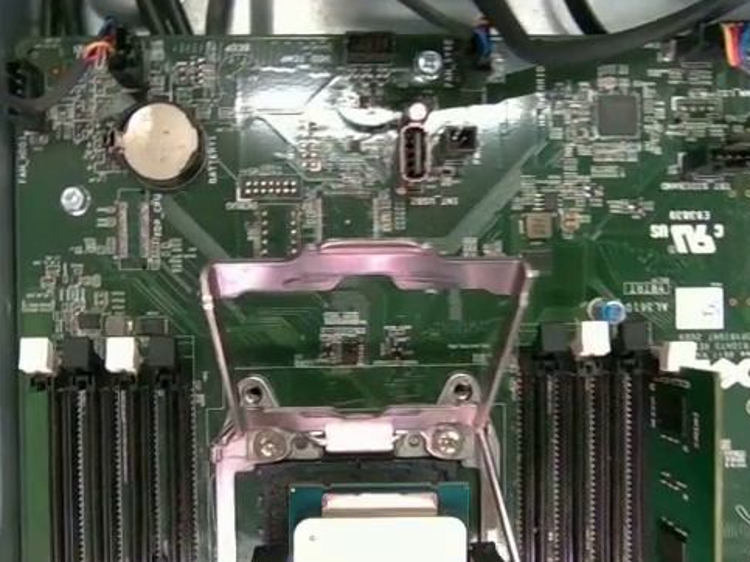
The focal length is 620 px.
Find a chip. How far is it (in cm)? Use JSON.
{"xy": [617, 120], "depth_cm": 16.7}
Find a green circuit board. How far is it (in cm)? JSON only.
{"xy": [651, 179], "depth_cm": 16.7}
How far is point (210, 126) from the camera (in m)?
0.164
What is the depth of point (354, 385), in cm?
16.5
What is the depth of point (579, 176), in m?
0.167
